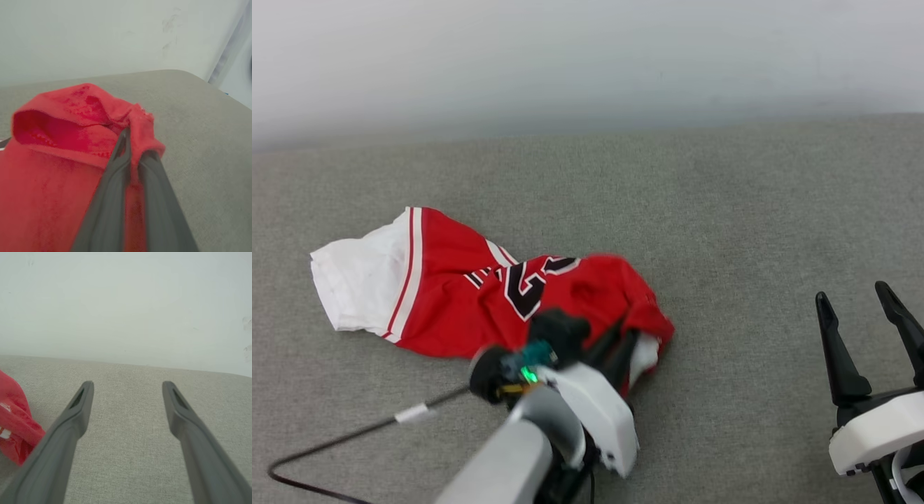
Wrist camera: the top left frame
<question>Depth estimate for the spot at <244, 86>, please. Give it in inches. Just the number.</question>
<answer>40.2</answer>
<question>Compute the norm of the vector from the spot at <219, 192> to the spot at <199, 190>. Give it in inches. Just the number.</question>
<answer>1.4</answer>
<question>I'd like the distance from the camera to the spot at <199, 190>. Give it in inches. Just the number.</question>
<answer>9.0</answer>
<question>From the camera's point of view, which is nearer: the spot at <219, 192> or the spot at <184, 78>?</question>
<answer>spot at <219, 192></answer>
